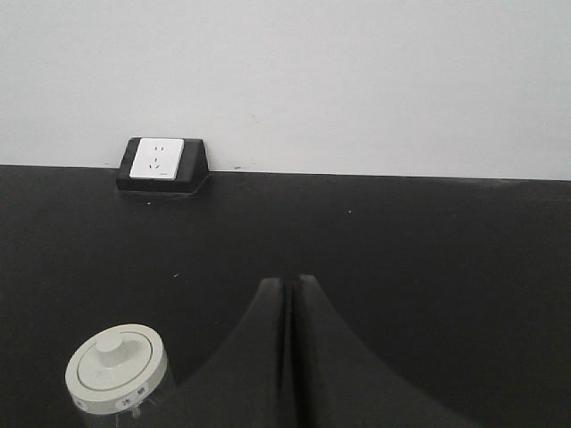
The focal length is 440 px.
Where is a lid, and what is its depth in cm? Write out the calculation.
Location: (118, 367)
Edge pixels: (99, 334), (134, 405)
Apparent size = sqrt((134 - 99)^2 + (405 - 334)^2) = 79 px
Physical size ≈ 6.6 cm
Distance from the camera = focal length * physical size / apparent size = 440 * 6.6 / 79 = 36.8 cm
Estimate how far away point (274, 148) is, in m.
0.833
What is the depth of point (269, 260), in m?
0.615
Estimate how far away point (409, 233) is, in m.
0.656
